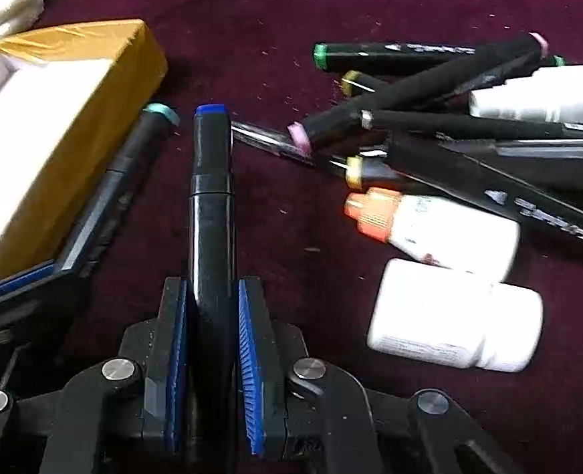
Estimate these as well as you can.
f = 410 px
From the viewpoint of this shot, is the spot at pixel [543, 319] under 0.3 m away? yes
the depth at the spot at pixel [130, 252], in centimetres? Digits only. 20
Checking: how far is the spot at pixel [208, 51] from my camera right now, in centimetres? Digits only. 26
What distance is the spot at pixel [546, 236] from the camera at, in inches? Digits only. 6
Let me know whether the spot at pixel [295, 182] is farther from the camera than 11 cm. yes
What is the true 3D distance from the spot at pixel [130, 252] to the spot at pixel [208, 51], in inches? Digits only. 6
